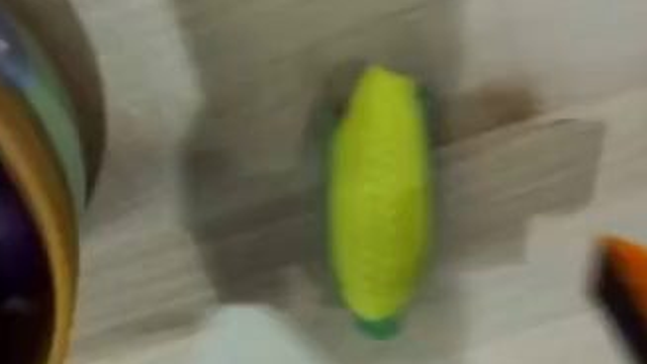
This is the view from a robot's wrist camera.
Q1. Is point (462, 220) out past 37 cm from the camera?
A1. No

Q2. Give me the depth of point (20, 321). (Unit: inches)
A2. Depth: 7.9 in.

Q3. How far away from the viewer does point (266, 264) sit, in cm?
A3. That's 26.5 cm.

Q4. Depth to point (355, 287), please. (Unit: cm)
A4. The camera is 24.2 cm from point (355, 287).

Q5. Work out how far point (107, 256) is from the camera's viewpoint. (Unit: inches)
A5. Its depth is about 10.0 in.

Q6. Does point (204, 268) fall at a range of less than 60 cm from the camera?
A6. Yes

